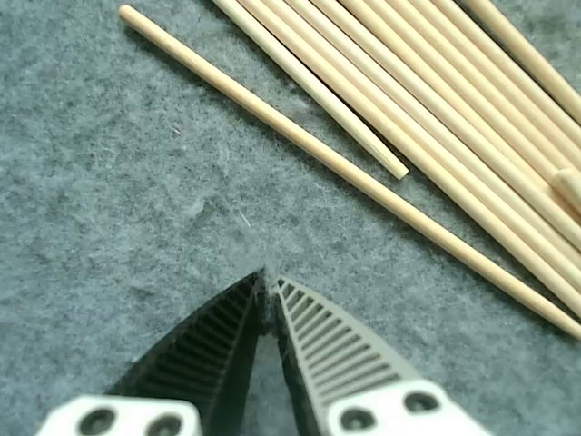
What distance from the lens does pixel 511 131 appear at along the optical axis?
13.5 cm

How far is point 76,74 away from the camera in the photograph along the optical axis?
0.143m

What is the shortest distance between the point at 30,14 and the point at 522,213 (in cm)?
18.3

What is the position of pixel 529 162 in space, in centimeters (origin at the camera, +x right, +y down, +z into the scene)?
(7.8, -1.8, 13.5)

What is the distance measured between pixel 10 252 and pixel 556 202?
180mm

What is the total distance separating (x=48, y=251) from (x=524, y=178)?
15.7 cm

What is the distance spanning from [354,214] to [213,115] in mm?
59

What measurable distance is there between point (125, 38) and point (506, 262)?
0.491 feet

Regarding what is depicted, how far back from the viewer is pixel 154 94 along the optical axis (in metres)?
0.142

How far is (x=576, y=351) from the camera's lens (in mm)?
130

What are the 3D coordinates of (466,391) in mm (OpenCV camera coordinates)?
(55, 55, 129)

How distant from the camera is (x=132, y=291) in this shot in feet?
0.441

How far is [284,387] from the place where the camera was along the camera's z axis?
12.9 cm

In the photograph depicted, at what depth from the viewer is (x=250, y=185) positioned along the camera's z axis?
0.138m

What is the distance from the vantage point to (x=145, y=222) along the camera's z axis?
137 mm

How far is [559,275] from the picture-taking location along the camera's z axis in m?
0.131

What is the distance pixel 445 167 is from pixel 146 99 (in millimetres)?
104

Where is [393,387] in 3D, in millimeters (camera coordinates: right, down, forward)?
(19, 31, 76)
